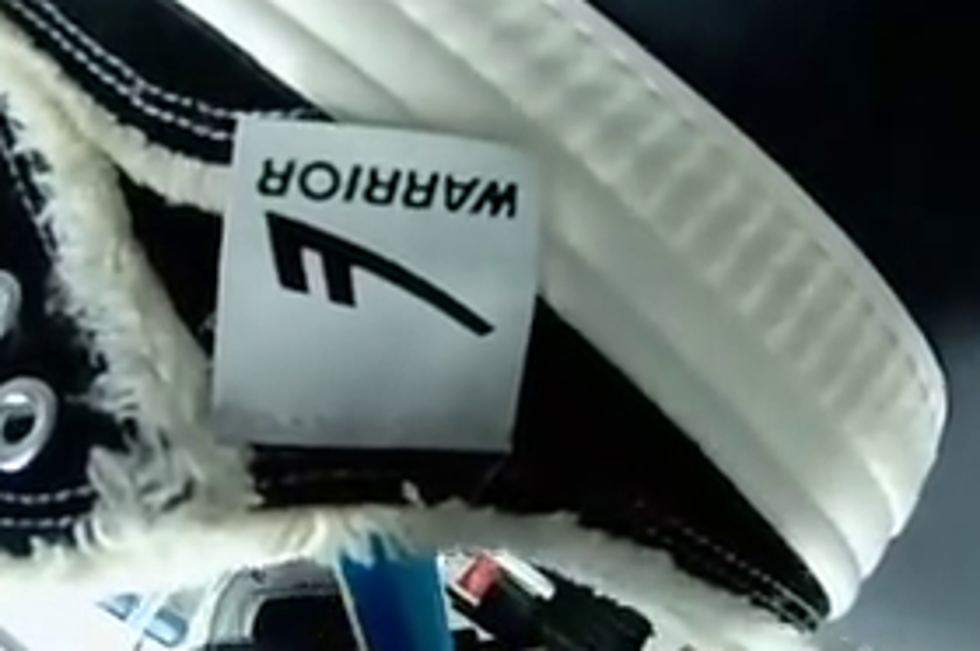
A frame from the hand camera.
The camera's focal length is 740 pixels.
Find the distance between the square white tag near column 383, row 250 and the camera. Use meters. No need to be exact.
0.08
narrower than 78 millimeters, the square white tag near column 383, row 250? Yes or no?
Yes.
